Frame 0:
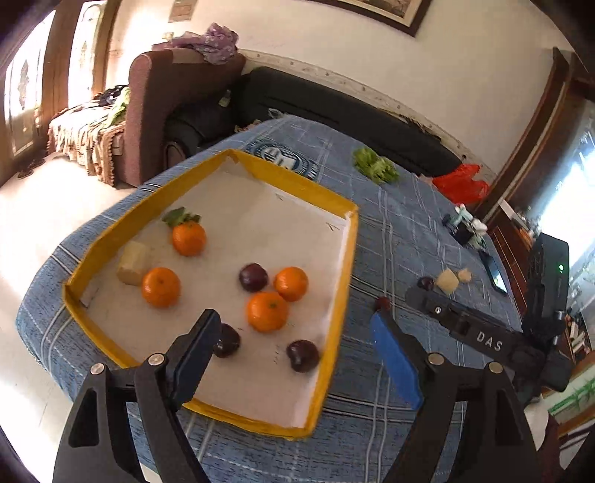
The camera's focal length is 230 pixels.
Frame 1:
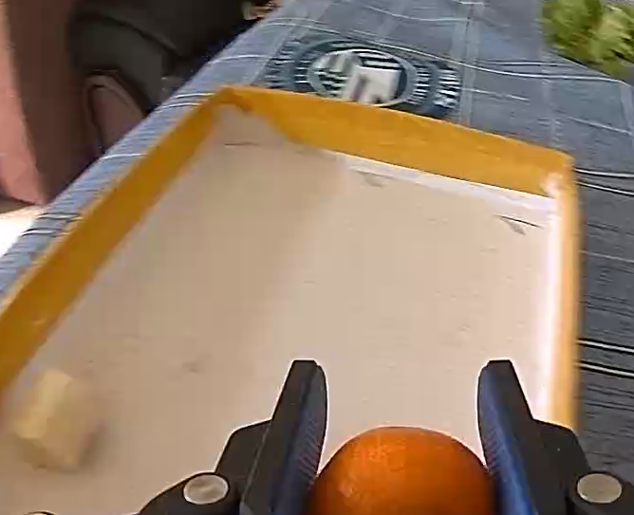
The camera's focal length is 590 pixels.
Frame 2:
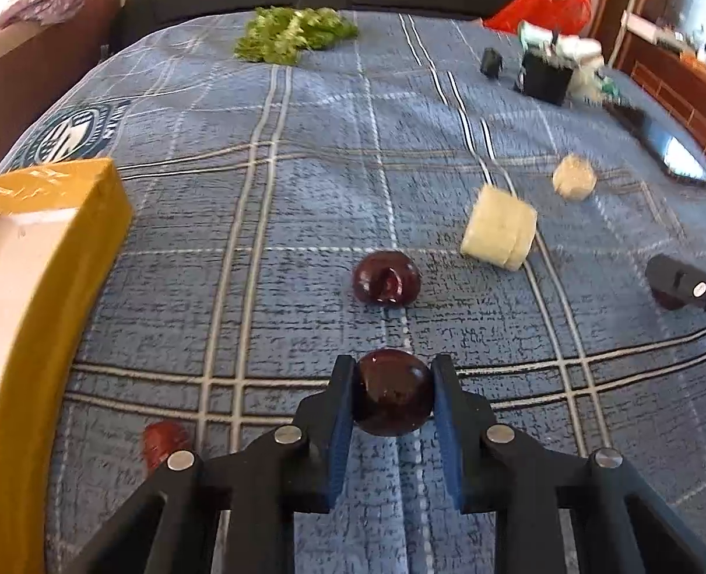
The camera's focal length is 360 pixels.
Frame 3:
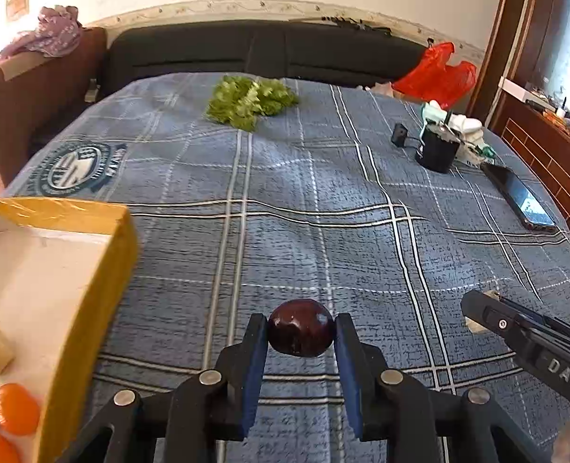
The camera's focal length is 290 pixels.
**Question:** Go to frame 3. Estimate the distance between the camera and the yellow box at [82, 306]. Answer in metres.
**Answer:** Approximately 0.13 m

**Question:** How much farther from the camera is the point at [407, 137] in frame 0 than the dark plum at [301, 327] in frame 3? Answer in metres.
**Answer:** 1.20 m

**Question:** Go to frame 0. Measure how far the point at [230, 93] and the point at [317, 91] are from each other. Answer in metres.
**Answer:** Approximately 0.61 m

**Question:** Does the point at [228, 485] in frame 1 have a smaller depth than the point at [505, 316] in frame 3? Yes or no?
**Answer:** Yes

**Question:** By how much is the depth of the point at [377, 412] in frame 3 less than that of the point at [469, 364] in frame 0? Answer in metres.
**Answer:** 0.18 m

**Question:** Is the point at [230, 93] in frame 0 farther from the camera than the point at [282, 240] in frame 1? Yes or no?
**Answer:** Yes

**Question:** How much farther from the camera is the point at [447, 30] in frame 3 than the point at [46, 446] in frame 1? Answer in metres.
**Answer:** 0.99 m

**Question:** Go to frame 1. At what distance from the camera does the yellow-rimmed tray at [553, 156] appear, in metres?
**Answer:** Approximately 0.31 m

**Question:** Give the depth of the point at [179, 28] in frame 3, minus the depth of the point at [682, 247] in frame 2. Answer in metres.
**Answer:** 0.96 m

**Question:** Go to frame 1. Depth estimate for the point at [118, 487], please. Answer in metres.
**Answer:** Approximately 0.21 m

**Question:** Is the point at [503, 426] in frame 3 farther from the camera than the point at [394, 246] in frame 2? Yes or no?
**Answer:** No

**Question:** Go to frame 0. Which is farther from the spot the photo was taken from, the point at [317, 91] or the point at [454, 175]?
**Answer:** The point at [317, 91]

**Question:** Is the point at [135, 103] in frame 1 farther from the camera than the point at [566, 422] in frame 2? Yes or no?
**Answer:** Yes

